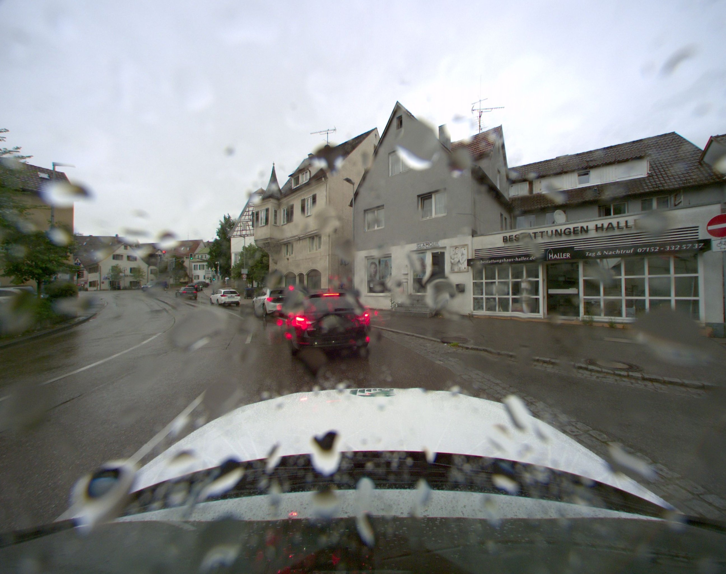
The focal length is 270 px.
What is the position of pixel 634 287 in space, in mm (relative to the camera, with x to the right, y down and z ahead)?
(8633, 60, 8809)

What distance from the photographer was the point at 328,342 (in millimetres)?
5445

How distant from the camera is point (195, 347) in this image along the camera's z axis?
7.22 meters

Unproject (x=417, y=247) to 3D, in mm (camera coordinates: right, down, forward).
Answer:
(2639, -1990, 14473)

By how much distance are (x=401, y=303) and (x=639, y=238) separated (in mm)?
8998

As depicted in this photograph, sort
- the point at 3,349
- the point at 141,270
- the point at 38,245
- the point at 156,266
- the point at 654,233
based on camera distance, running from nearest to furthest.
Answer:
the point at 3,349, the point at 654,233, the point at 38,245, the point at 156,266, the point at 141,270

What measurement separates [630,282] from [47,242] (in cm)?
2274

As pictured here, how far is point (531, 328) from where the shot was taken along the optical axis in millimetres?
8672

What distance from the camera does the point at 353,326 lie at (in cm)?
578

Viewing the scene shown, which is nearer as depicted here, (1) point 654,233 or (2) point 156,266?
(1) point 654,233

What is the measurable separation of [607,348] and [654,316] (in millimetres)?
4836

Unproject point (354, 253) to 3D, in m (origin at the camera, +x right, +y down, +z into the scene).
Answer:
(-0.86, -2.02, 17.52)

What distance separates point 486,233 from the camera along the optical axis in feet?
47.1

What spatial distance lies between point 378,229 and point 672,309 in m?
12.6

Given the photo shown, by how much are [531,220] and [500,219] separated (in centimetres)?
351

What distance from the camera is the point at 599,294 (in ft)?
30.5

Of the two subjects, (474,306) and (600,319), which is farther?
(474,306)

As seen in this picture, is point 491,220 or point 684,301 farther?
point 491,220

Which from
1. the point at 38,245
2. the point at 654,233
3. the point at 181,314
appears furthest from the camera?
the point at 181,314

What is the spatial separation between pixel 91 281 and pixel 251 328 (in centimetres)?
8224

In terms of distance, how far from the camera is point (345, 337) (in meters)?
5.53

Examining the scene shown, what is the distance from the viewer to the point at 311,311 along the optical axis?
552cm

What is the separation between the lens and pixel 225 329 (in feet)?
32.8
